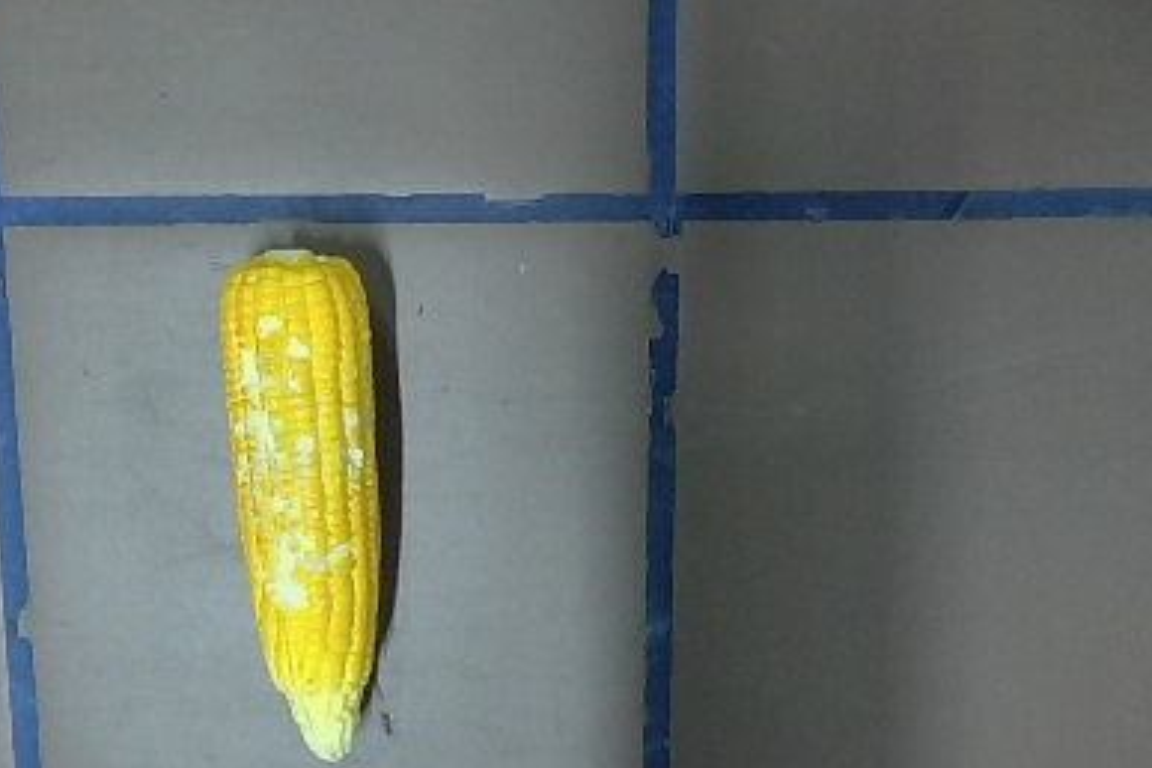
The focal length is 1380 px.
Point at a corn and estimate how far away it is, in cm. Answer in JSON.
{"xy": [293, 311], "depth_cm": 45.1}
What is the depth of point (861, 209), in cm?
48.3
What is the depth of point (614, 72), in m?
0.476
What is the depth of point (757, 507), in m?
0.506
